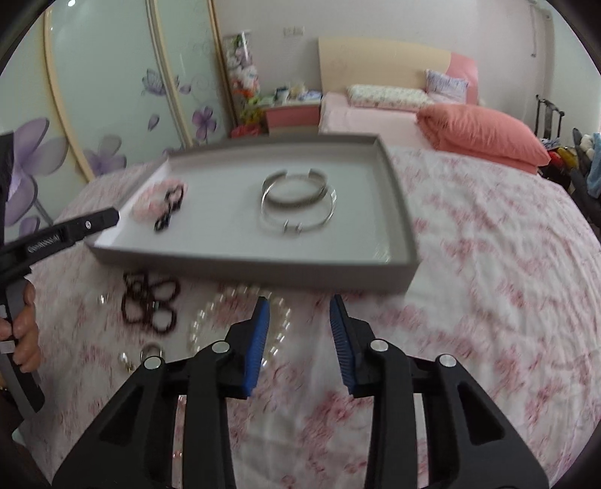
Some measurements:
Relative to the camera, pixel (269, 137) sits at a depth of 11.3 inches.
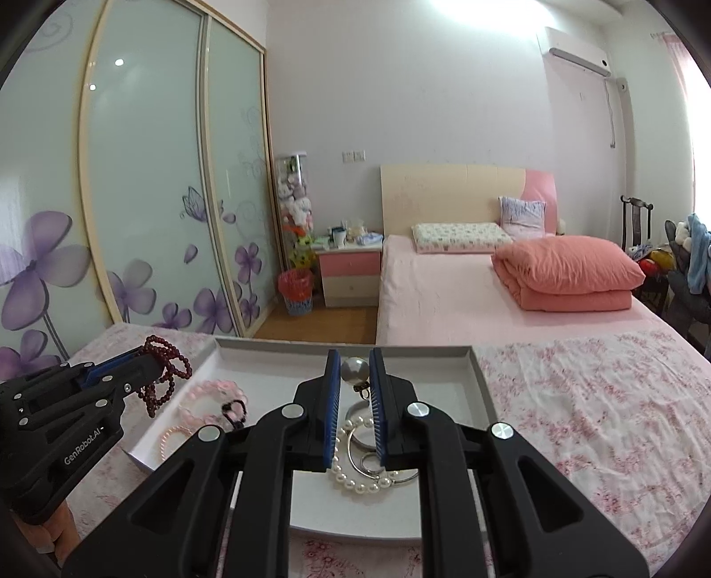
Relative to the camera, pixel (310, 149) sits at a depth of 77.1 inches.
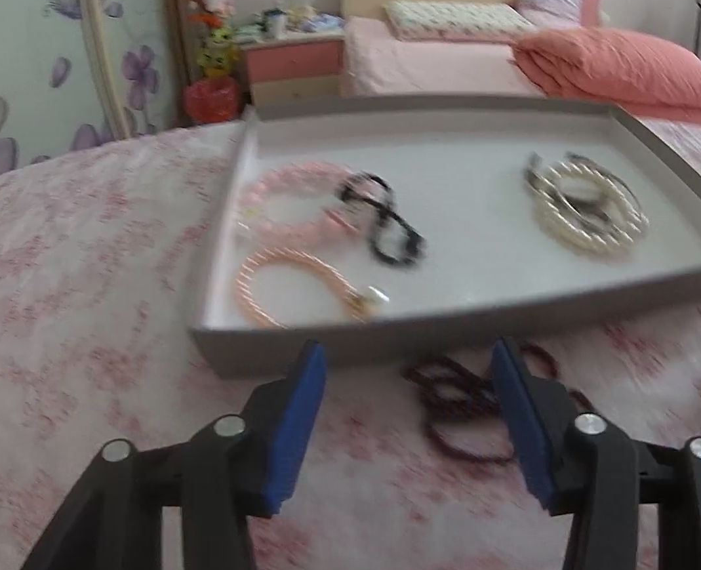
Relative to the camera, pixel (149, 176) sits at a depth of 11.4 inches.
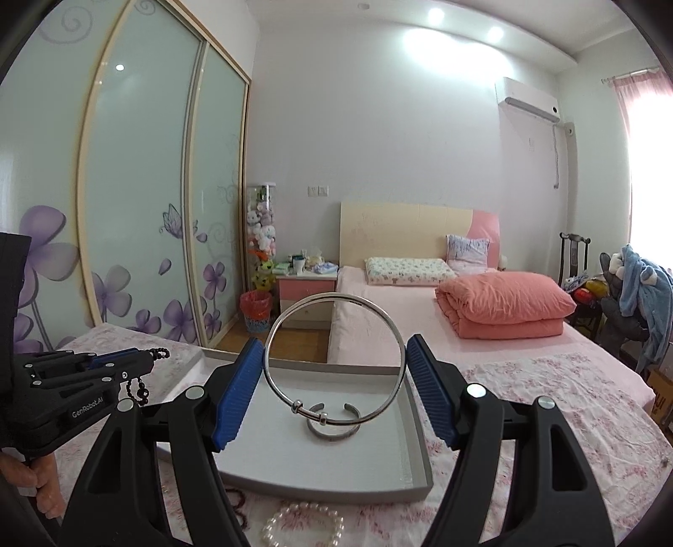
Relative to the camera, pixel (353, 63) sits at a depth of 71.9 inches.
